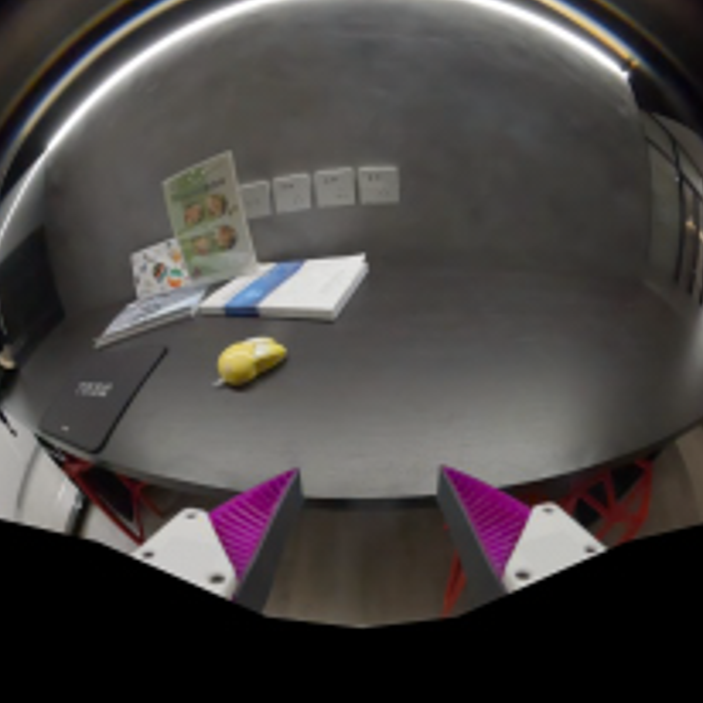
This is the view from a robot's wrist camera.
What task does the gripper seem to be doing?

Reaching toward items on a desk

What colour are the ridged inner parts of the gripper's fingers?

They are bright purple.

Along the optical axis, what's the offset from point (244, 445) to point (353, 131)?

257 millimeters

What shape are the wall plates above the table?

The wall plates are roughly square.

